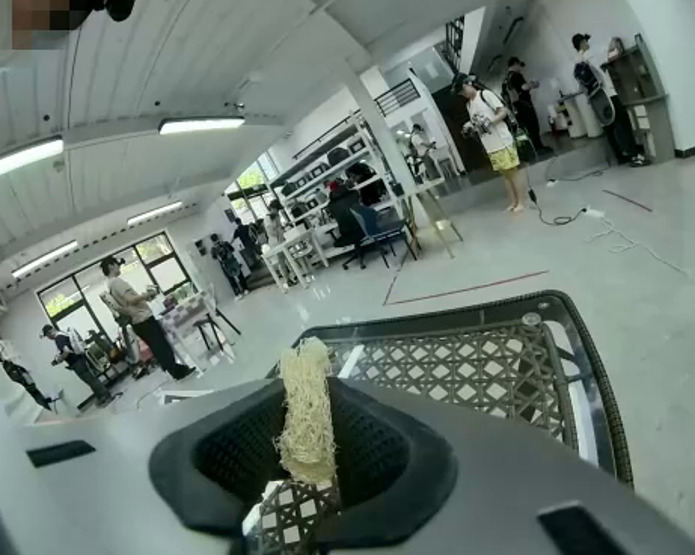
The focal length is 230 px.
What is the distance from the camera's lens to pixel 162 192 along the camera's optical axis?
3230 mm

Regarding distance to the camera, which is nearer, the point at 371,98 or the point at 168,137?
the point at 168,137

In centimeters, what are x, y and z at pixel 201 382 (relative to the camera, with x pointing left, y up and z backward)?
(152.1, -115.6, -201.8)

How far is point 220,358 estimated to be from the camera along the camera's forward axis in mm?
2404

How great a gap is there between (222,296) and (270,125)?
12.560ft

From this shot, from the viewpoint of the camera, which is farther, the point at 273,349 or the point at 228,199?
the point at 228,199

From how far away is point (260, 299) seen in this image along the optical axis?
4004mm

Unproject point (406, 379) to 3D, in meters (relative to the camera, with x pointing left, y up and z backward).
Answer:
(-0.104, -0.174, -0.379)

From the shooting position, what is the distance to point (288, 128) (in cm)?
364.7

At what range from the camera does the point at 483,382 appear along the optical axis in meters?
0.306

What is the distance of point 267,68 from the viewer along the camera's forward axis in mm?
2041

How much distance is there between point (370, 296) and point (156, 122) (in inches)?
120.03

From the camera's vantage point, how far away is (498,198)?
3057 mm

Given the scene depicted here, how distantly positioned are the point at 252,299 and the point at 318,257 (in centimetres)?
158.2

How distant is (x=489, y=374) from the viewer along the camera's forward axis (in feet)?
1.022

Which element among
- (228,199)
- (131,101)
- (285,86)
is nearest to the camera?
(131,101)

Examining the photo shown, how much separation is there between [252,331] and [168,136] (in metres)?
2.878

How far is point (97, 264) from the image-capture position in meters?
3.245

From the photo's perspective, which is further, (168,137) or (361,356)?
(168,137)

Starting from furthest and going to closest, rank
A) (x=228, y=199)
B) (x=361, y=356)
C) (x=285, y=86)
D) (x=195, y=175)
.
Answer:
(x=228, y=199), (x=195, y=175), (x=285, y=86), (x=361, y=356)

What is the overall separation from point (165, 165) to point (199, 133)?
84.2 centimetres

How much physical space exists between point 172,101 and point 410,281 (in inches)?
125.54

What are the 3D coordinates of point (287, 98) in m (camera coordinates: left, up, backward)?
(0.880, 2.901, -3.002)
